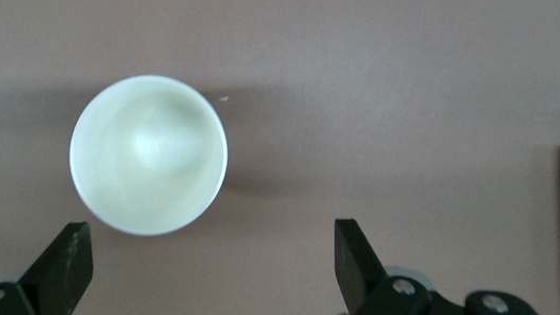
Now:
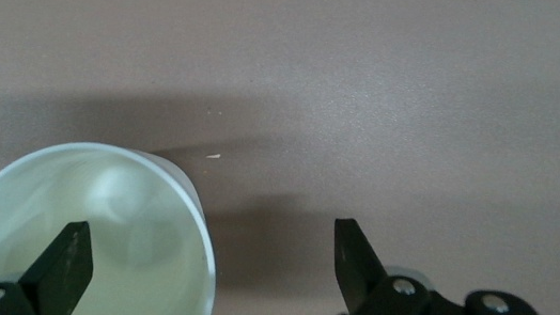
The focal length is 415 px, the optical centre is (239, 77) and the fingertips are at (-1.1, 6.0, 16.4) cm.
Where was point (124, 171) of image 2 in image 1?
[158, 118]
